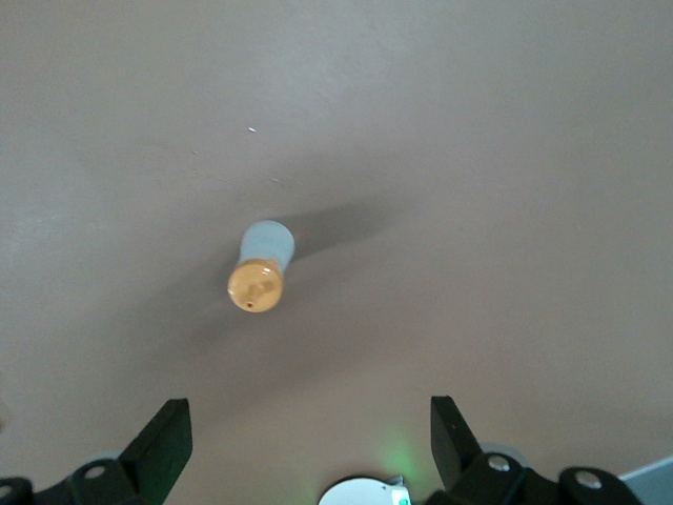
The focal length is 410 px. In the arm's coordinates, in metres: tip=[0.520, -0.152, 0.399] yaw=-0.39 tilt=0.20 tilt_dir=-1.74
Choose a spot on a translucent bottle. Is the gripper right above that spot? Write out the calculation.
Translucent bottle: at (267, 244)
Spot straight below the gripper: (313, 204)
Gap right in the image ≈ -0.056 m
Gap up in the image ≈ -0.032 m
Image right, in the arm's axes = (cos(yaw), sin(yaw)) = (cos(-0.39), sin(-0.39)) = (0.925, -0.380)
Image up, in the arm's axes = (-sin(yaw), cos(yaw)) = (0.380, 0.925)
Move = gap right · image right + gap up · image up = -0.056 · (0.925, -0.380) + (-0.032) · (0.380, 0.925) = (-0.064, -0.008) m
Target = tip + move = (0.520, -0.152) + (-0.064, -0.008) = (0.456, -0.160) m
Length of the move = √((-0.064)² + (-0.008)²) = 0.064 m
Lined up (within 0.02 m)? 0.064 ≥ 0.02, so no
